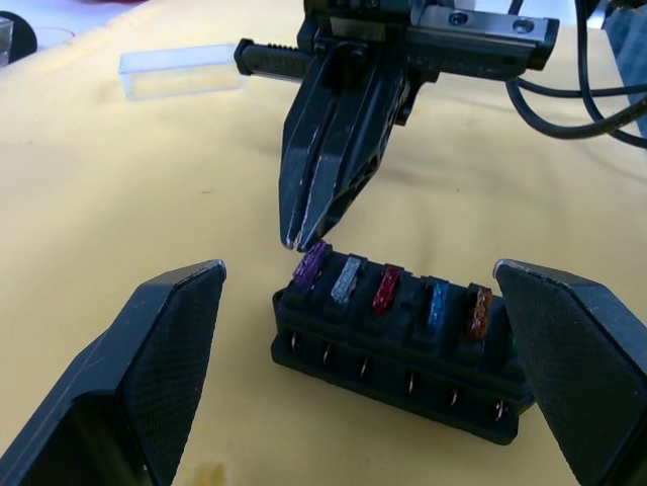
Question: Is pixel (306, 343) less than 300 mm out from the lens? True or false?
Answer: True

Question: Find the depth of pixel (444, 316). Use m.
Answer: 0.142 m

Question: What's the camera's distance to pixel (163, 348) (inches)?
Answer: 2.7 in

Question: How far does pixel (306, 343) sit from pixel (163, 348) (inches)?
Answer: 3.7 in

